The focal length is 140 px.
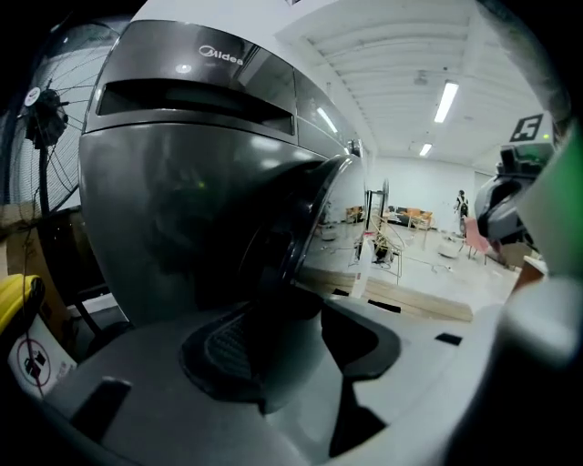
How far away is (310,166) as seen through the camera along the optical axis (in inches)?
7.29

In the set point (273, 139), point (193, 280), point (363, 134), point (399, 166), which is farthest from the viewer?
point (399, 166)

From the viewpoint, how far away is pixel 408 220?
407.6 centimetres

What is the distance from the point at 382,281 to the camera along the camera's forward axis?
1.268m

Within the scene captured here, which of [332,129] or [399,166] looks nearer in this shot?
[332,129]

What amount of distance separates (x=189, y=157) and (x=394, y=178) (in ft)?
21.378

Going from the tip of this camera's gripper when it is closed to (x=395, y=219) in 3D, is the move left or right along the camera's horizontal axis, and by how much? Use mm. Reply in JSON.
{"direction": "right", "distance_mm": 4031}

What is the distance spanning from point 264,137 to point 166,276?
0.158 metres

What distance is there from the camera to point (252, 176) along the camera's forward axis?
4.99 inches

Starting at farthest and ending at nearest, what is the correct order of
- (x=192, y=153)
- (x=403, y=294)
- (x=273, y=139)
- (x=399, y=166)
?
(x=399, y=166)
(x=403, y=294)
(x=273, y=139)
(x=192, y=153)

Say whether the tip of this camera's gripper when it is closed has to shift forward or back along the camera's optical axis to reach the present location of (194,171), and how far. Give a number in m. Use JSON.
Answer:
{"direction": "back", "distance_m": 0.021}

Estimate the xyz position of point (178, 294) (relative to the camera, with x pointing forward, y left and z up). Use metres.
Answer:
(0.095, 0.098, -0.054)

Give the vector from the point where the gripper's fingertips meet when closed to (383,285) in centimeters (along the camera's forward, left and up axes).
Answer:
(107.2, -93.8, -47.3)

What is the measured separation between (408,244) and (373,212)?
1.193 m

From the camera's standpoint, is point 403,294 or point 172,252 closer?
point 172,252

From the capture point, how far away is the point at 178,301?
96 millimetres

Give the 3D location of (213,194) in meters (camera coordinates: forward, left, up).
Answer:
(0.104, 0.064, 0.033)

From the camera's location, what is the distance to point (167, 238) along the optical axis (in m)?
0.085

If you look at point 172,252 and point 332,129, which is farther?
point 332,129

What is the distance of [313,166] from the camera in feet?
0.628

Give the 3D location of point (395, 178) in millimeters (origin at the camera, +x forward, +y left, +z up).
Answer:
(4499, -4227, 2187)

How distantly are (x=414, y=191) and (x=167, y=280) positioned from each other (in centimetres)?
657.1

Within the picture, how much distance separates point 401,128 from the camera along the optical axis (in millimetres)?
2560

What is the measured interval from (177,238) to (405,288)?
179.4 cm

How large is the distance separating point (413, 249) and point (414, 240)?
32.62 inches

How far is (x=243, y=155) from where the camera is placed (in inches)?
4.49

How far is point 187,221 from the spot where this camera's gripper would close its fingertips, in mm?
110
